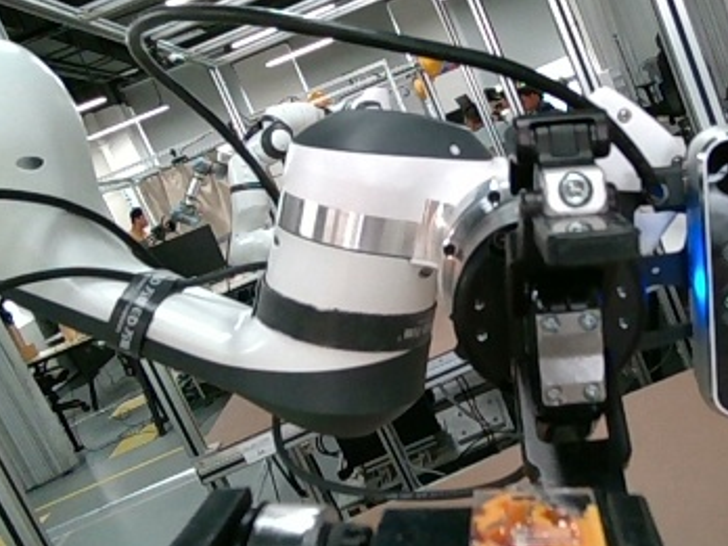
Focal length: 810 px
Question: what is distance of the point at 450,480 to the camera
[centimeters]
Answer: Approximately 124.7 cm.

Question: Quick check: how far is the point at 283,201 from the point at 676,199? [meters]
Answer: roughly 0.194 m

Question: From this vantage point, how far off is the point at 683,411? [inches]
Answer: 43.3 in or so.

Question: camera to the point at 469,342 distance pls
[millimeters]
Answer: I'd estimate 322 mm.

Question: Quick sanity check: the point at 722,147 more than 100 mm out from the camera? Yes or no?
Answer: yes

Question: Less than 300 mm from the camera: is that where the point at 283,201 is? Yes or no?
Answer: no

